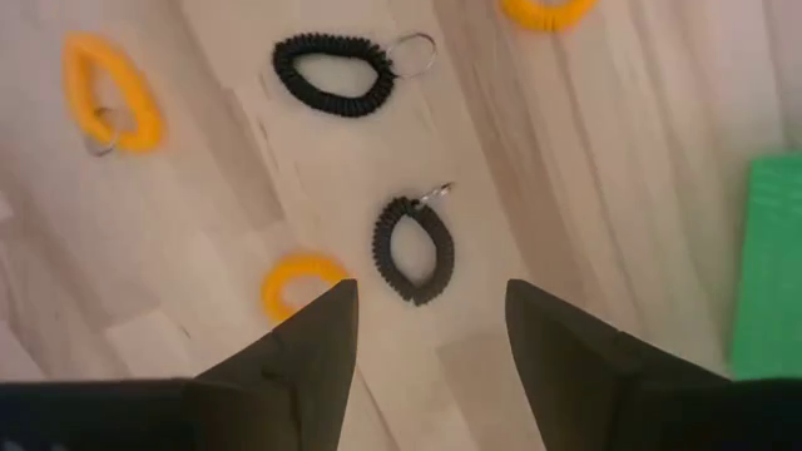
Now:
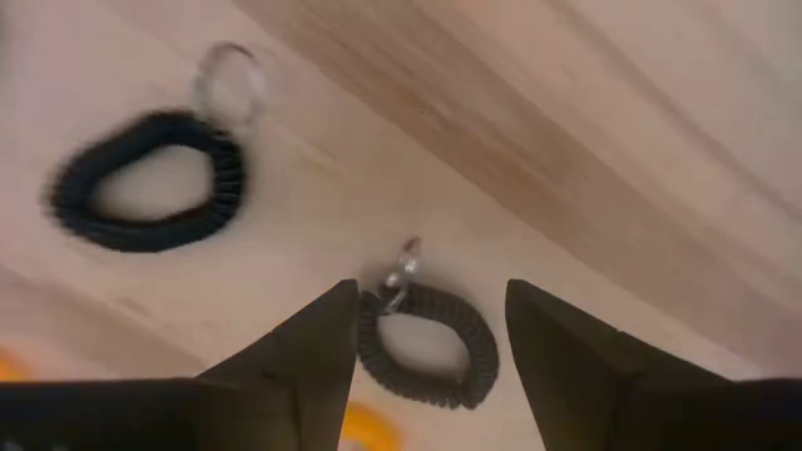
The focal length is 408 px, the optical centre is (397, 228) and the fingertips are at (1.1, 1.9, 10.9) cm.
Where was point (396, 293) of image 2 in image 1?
[418, 203]
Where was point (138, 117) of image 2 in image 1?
[354, 36]
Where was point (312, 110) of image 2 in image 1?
[442, 92]
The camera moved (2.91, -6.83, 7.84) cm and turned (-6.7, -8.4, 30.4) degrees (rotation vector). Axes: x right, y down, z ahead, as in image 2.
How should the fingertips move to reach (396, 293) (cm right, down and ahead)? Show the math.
In image 1: (418, 203)
Lens distortion: small
With the camera's turn undone = (418, 203) rotated by (6.7, 8.4, -30.4) degrees = (448, 133)
Disparity in y = 133 - 293 = -160 px
Pixels from centre = 133 - 228 = -95 px
Depth = (focal length * move down - pixels from centre * move ahead) / disparity = (408 * (-6.83) - (-95) * 7.84) / (-160) = (-2786.64 - (-744.8)) / (-160) = -2041.84 / (-160) = 12.8 cm
Right of the camera = (x - centre x) * depth / focal length = (396 - 397) * 12.8 / 408 = 0.0 cm
Down from the camera = (y - centre y) * depth / focal length = (293 - 228) * 12.8 / 408 = 2.0 cm
Offset = (right, down, depth) - fingertips = (0.0, 2.0, 12.8) - (1.1, 1.9, 10.9) = (-1.1, 0.1, 1.9) cm
Between the fingers? no
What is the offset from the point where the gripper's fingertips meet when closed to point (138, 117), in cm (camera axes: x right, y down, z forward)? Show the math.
In image 1: (354, 36)
Lens distortion: small
With the camera's turn undone = (354, 36) rotated by (6.7, 8.4, -30.4) degrees = (303, 17)
Disparity in x = 303 - 138 = 165 px
Pixels from centre = 303 - 397 = -94 px
Depth = (focal length * move right - pixels from centre * move ahead) / disparity = (408 * 2.91 - (-94) * 7.84) / 165 = (1187.28 - (-736.96)) / 165 = 1924.24 / 165 = 11.7 cm
Right of the camera = (x - centre x) * depth / focal length = (138 - 397) * 11.7 / 408 = -7.4 cm
Down from the camera = (y - centre y) * depth / focal length = (117 - 228) * 11.7 / 408 = -3.2 cm
Offset = (right, down, depth) - fingertips = (-7.4, -3.2, 11.7) - (1.1, 1.9, 10.9) = (-8.5, -5.1, 0.8) cm
Between the fingers? no
